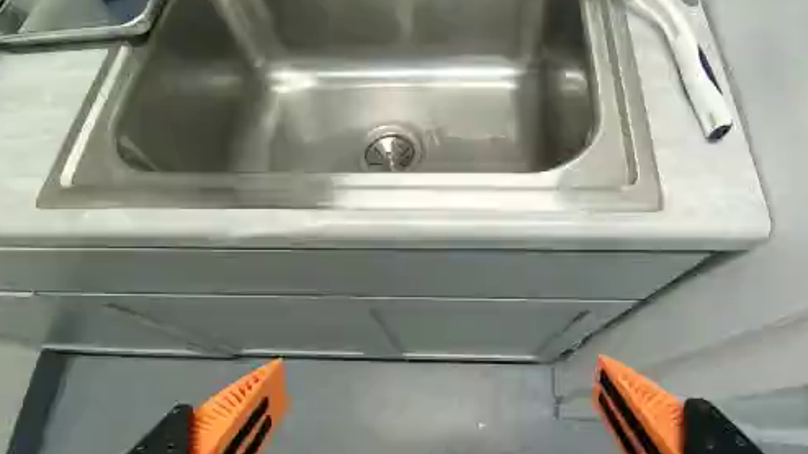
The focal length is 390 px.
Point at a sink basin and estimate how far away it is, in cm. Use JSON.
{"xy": [362, 66], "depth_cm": 70.5}
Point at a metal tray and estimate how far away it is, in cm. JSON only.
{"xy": [49, 8], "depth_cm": 51.4}
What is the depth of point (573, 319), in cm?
64.6
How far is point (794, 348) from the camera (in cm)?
32.1
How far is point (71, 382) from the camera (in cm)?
117.1
